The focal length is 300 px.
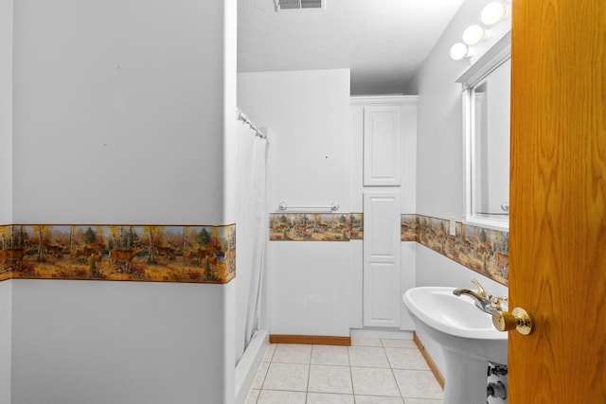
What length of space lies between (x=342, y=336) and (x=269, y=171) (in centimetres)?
153

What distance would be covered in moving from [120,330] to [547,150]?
146 centimetres

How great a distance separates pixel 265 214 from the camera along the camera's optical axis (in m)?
2.48

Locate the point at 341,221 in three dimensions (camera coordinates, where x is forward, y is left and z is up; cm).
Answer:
(260, -33, -17)

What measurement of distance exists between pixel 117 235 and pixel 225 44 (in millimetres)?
836

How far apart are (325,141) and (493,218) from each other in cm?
146

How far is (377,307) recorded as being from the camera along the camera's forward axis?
2703 mm

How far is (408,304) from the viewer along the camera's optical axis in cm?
133

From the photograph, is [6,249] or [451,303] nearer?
[6,249]

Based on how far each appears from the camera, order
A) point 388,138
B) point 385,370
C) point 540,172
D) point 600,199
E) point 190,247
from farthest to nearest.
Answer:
point 388,138, point 385,370, point 190,247, point 540,172, point 600,199

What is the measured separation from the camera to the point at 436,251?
2176 mm

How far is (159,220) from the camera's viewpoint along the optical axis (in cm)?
117

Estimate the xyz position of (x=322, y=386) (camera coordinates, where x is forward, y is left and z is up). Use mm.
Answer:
(1991, -127, -1206)

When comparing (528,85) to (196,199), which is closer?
(528,85)

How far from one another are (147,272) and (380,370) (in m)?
1.80

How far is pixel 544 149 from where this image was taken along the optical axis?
62 cm

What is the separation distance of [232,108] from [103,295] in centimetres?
90

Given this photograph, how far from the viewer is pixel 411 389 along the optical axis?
1969 mm

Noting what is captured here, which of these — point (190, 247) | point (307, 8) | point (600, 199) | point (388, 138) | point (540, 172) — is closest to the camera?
point (600, 199)

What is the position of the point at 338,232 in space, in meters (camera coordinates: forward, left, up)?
(2.60, -0.30, -0.26)

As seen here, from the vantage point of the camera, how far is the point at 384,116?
271 cm

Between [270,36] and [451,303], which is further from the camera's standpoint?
[270,36]

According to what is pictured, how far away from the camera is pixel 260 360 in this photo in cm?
228
